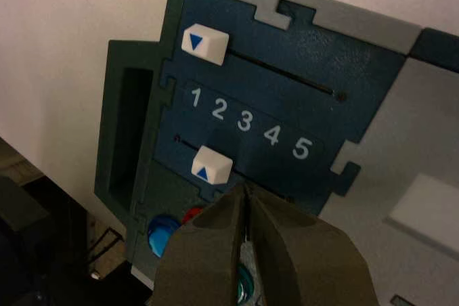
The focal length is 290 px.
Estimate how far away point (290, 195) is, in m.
0.140
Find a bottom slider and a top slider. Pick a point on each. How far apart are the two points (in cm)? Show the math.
Bottom slider: at (211, 166), depth ≈ 14.0 cm
Top slider: at (204, 47), depth ≈ 12.3 cm
Difference in the image plane ≈ 5.2 cm
Depth difference = 14.0 - 12.3 = 1.7 cm
Distance = sqrt(difference in the image plane^2 + depth difference^2) = sqrt(5.2^2 + 1.7^2) = 5.5 cm
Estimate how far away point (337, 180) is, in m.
0.127
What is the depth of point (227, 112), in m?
0.143
